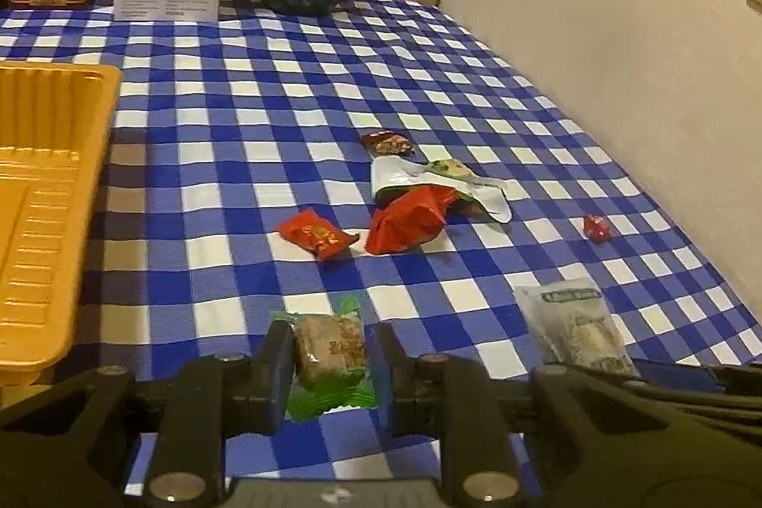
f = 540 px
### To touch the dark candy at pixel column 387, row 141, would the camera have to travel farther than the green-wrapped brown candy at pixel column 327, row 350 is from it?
Yes

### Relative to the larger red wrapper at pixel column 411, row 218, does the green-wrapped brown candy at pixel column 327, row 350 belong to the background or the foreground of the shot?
The foreground

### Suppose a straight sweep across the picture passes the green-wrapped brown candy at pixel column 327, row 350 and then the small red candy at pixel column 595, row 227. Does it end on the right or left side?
Right

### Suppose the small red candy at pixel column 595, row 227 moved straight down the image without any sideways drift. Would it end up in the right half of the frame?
Yes

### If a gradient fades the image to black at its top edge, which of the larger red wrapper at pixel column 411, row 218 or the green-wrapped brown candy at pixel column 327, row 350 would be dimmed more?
The larger red wrapper

